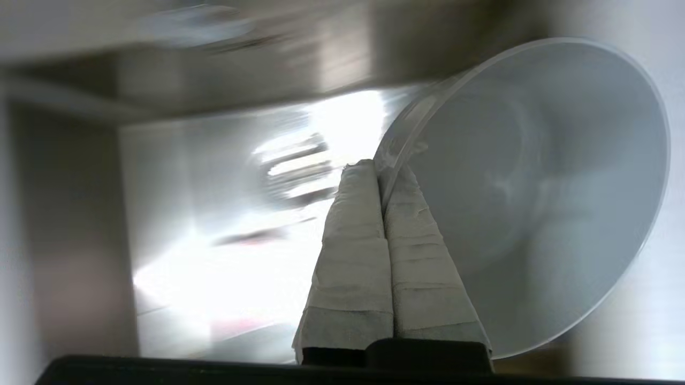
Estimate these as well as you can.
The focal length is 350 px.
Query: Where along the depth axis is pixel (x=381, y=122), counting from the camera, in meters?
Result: 0.460 meters
